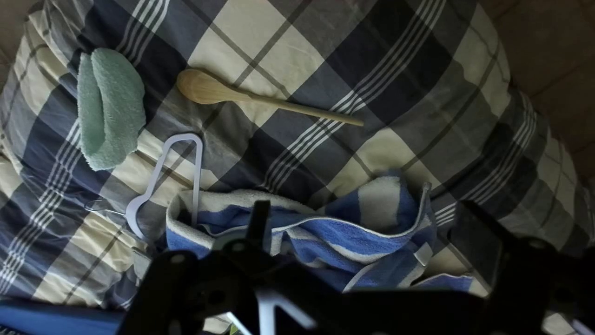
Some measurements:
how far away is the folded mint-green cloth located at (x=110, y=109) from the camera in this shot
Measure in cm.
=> Roughly 51.1 centimeters from the viewpoint.
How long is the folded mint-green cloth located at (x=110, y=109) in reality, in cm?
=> Somewhere around 17.9 centimeters.
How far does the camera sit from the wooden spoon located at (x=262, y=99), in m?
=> 0.539 meters, roughly.
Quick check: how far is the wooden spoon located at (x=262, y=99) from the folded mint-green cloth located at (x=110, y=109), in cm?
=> ~22.7 centimeters
